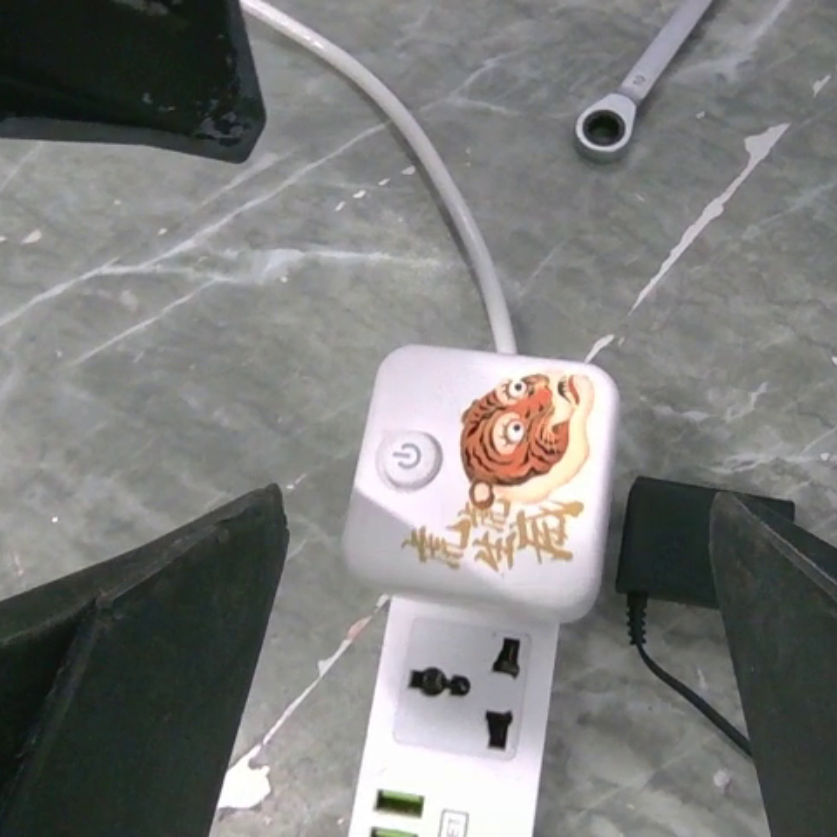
how much to nudge the hand left or right for the white socket block @ (480,501)
I need it in millimeters. A rough figure will do. Tell me briefly.

5 millimeters to the left, more or less.

The white socket block @ (480,501): how far in front of the fingers, along the direction the hand points? I need it in millimeters. A rough figure will do. Tell me briefly.

8 millimeters or so.

